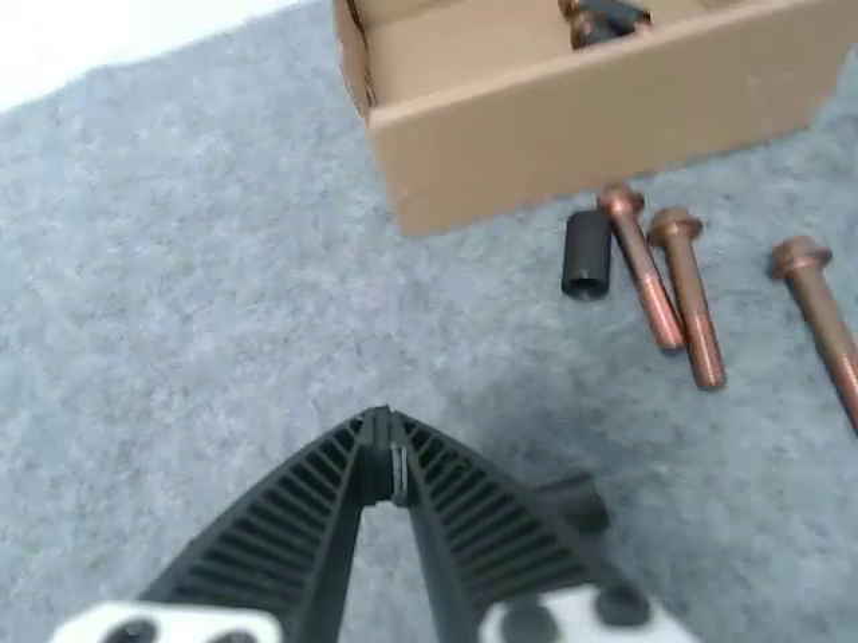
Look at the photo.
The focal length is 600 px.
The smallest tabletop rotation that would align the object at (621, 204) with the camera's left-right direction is 79 deg.
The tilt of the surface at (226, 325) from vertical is 90 deg.
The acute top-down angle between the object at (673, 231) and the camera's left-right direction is 85 deg.
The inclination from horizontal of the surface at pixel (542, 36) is 0 deg.
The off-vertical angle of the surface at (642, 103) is 1 deg.
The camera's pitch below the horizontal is 55 deg.
